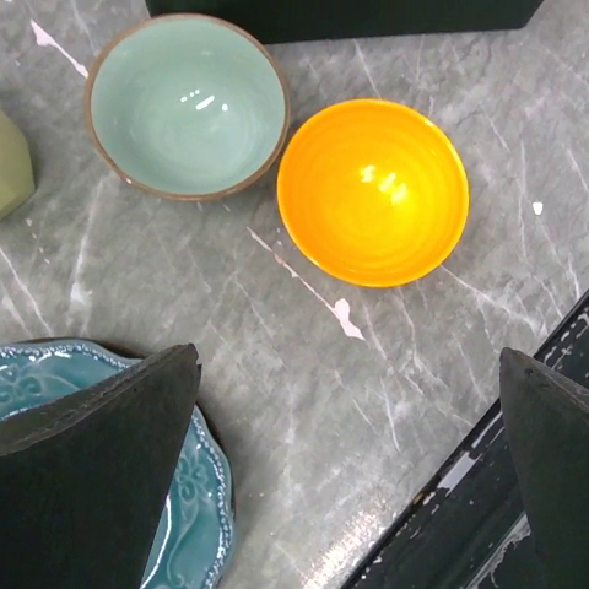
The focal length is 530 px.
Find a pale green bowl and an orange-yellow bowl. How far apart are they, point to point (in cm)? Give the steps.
Pale green bowl: at (185, 85), depth ≈ 34.8 cm
Orange-yellow bowl: at (373, 187), depth ≈ 37.4 cm
Difference in the image plane ≈ 13.9 cm
Depth difference = 37.4 - 34.8 = 2.6 cm
Total distance = sqrt(difference in the image plane^2 + depth difference^2) = sqrt(13.9^2 + 2.6^2) = 14.1 cm
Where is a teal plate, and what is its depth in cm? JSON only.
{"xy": [22, 374], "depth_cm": 30.3}
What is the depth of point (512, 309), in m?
0.40
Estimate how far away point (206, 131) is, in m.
0.35
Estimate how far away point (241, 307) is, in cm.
37.0
